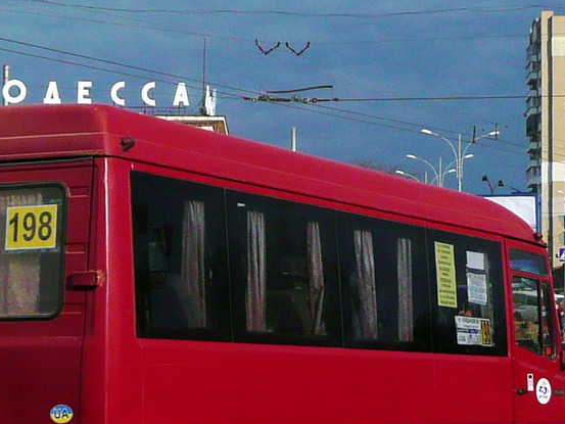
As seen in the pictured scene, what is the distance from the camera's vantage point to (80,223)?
684cm

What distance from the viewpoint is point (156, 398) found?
22.4ft

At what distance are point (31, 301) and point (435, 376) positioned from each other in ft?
11.6

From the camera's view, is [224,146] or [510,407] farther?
[510,407]

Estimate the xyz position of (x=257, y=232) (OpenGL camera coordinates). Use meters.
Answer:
(-0.14, -0.12, -7.85)

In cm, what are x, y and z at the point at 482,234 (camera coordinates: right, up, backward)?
(153, -17, -1053)

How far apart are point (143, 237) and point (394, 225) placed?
2.71 metres

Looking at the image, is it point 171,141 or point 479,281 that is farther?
point 479,281

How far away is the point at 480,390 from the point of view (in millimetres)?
10034

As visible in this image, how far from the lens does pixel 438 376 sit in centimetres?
950

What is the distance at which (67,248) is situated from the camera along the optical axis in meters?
6.84

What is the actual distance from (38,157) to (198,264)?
103cm

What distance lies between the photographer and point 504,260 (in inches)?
427

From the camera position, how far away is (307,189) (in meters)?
8.31

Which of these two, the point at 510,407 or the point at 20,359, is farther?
the point at 510,407

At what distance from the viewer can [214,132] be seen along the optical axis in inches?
319

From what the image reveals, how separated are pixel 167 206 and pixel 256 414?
50.3 inches

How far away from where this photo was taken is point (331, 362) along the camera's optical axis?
824 centimetres

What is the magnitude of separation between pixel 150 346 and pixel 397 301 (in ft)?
9.01

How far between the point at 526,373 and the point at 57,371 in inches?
201

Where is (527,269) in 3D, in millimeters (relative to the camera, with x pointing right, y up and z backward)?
(2003, -470, -11237)
